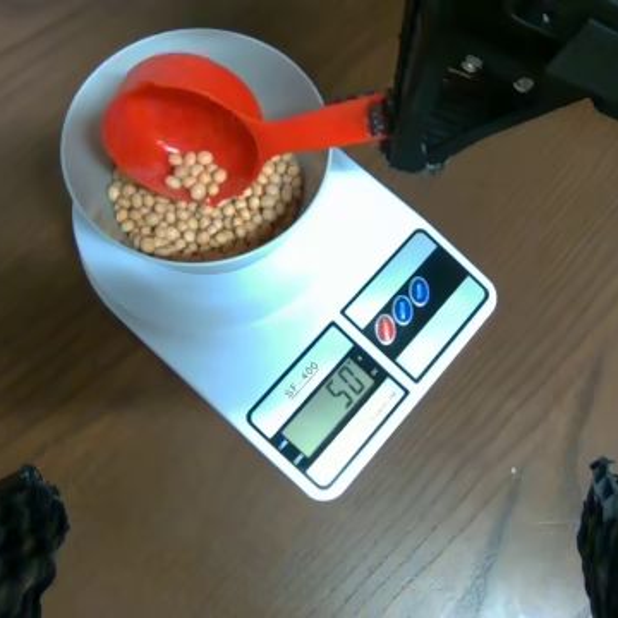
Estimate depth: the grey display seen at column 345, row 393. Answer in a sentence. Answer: The camera's distance to the grey display seen at column 345, row 393 comes out to 29 cm.
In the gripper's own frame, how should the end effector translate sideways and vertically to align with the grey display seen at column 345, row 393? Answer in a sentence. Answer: It's 1 cm to the right and 9 cm down in the gripper's frame.
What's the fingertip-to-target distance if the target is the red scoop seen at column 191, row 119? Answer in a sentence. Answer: The distance separating the red scoop seen at column 191, row 119 from the fingertips is 18 cm.
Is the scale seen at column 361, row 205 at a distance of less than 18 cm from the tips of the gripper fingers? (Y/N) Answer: N
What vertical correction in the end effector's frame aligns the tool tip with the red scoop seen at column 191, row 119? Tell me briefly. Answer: It's 4 cm up in the gripper's frame.
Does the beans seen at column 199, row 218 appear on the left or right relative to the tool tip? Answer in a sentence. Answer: Relative to the gripper, the beans seen at column 199, row 218 are on the left.
